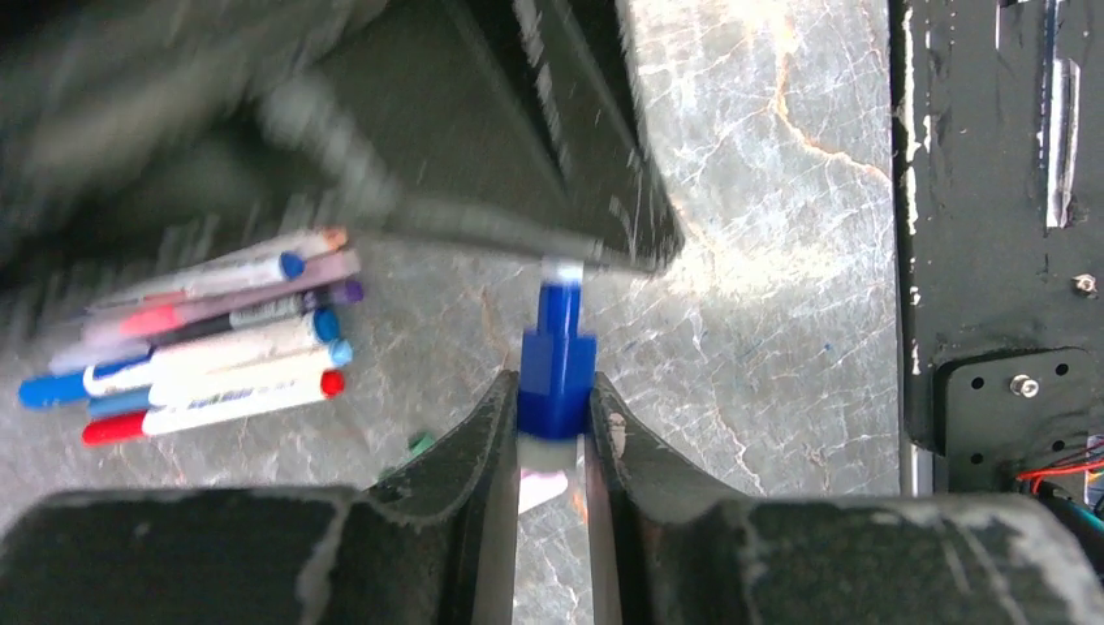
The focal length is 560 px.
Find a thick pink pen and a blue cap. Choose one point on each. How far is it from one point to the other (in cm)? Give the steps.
Thick pink pen: pixel (108, 331), depth ≈ 24.1 cm
Blue cap: pixel (327, 328), depth ≈ 25.0 cm
Gap in the image plane ≈ 9.2 cm
Depth gap = 25.0 − 24.1 = 0.9 cm
Distance = √(gap in the image plane² + depth gap²) = √(9.2² + 0.9²) = 9.2 cm
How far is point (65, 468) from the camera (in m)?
0.27
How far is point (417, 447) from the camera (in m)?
0.27
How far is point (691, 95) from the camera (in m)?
0.24
